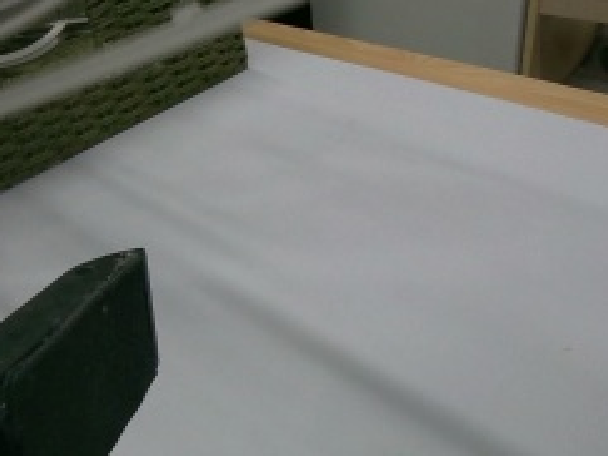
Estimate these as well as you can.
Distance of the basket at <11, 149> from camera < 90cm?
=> Yes
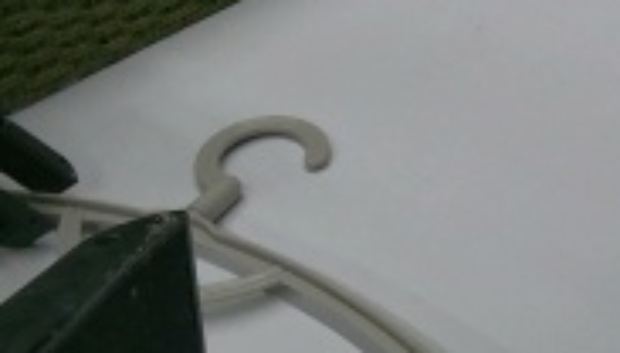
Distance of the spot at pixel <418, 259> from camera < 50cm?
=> Yes
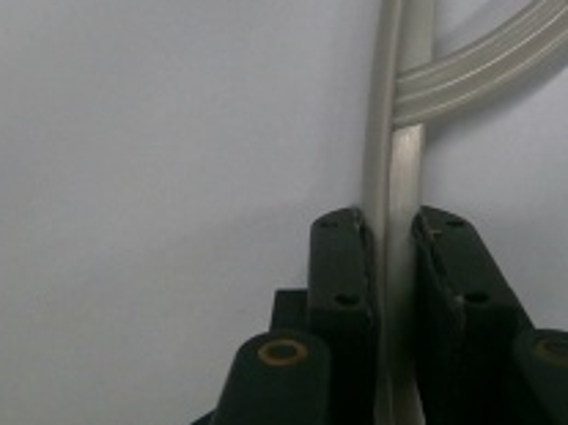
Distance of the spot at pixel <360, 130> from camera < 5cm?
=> No
